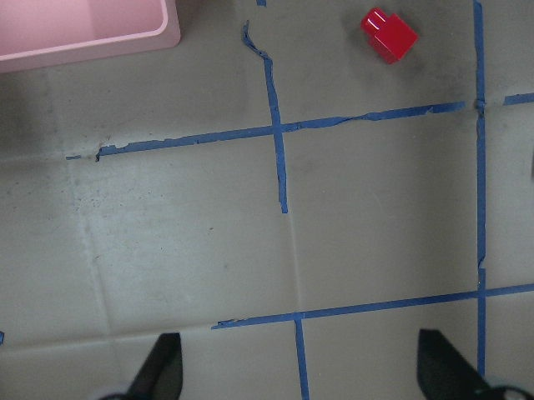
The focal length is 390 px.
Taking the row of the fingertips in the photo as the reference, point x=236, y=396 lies below it.
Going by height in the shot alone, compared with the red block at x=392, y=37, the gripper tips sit lower.
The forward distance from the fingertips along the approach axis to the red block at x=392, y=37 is 270 mm.
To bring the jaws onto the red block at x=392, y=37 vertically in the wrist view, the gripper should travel 199 mm up.
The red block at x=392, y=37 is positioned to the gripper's right.
